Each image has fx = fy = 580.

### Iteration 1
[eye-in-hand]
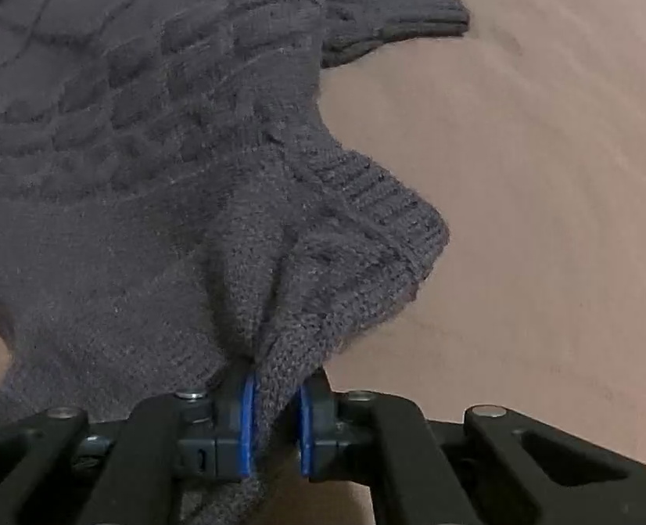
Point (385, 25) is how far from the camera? 25 cm
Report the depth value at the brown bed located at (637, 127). 21 cm
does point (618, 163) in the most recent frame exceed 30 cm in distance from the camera no

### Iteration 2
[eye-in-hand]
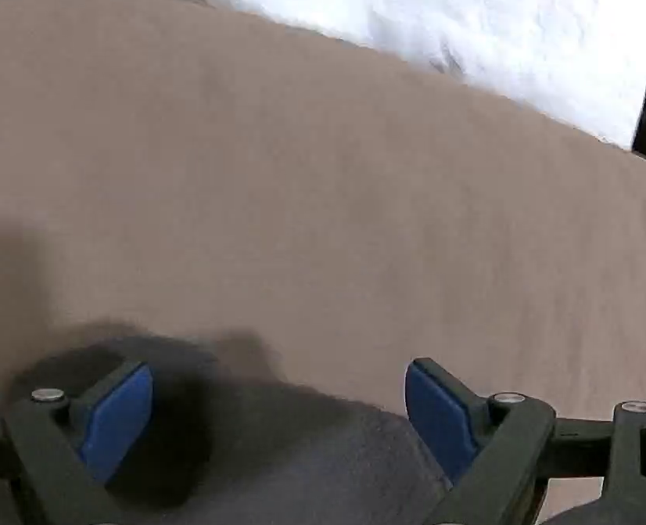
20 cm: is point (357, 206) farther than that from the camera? yes
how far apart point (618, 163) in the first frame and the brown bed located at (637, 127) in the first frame 3 cm
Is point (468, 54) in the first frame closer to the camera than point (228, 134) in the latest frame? yes
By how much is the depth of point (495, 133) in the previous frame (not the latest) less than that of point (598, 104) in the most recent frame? 38 cm
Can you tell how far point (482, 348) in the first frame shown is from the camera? 17 cm
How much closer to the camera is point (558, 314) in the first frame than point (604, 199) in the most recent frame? 16 cm
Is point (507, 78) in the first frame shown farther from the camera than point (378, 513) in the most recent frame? yes
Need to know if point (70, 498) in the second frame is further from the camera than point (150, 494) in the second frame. no
